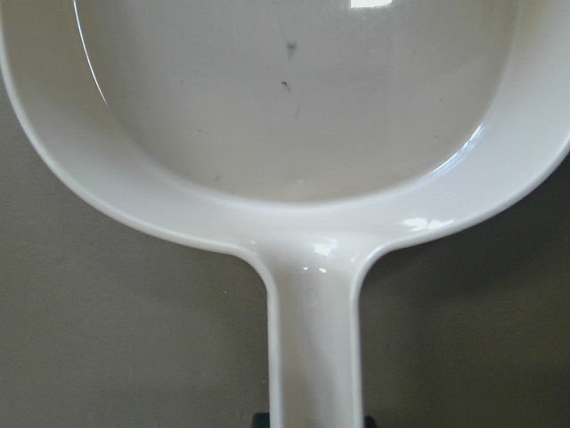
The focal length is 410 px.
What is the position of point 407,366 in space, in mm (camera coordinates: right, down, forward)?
(60, 73, 203)

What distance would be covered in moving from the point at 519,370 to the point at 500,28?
161 mm

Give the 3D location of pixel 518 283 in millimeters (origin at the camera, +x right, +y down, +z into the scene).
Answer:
(112, 32, 198)

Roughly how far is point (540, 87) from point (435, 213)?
69 millimetres

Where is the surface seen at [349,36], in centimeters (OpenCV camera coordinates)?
(2.9, -8.1, 18.6)

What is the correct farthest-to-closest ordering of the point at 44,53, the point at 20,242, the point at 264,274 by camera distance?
the point at 20,242 → the point at 44,53 → the point at 264,274

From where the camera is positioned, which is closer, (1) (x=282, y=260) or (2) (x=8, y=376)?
(1) (x=282, y=260)

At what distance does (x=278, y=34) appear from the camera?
0.19 m

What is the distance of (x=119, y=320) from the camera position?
20.9cm

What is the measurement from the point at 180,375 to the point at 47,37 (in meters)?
0.17

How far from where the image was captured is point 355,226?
0.16 meters

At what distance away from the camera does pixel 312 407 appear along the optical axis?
132 millimetres

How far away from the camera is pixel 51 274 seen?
0.21 m

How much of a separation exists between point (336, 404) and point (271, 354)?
0.085 ft

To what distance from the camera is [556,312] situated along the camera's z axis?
0.20m

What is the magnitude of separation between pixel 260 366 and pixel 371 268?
73 millimetres

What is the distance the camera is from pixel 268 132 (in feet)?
0.62

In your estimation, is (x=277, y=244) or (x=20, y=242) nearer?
(x=277, y=244)

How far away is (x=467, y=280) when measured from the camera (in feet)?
0.65

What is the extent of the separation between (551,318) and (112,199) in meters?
0.20

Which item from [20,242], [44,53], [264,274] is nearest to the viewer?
[264,274]

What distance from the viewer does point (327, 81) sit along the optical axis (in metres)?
0.19
